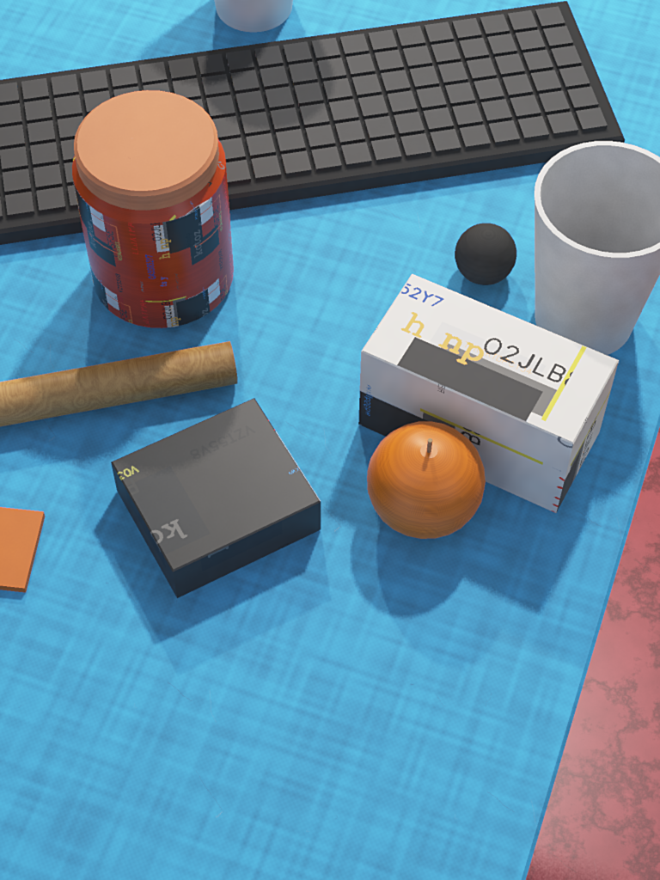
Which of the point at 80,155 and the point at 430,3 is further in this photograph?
the point at 430,3

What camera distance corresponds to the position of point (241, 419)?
33.51 inches

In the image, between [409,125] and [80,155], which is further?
[409,125]

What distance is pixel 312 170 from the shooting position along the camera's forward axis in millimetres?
972

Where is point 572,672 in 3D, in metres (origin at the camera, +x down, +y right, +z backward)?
(0.119, 0.124, -0.805)

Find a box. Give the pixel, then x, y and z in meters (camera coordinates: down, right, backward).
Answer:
(487,387), at (-0.027, 0.082, -0.815)

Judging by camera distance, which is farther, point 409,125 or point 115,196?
point 409,125

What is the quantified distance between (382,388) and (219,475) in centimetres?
9.9

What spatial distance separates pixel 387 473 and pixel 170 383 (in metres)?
0.145

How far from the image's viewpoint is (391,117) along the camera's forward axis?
997 mm

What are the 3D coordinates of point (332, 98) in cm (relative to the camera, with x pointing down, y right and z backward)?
(-21.8, 0.1, -100.2)

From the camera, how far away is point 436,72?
3.344 ft

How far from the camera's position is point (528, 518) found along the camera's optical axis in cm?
85.4

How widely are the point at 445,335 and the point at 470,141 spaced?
201 millimetres

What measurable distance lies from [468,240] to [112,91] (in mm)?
262

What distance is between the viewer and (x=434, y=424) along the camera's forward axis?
2.705ft

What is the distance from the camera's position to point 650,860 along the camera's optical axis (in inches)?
63.46

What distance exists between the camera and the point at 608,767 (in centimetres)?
166.6
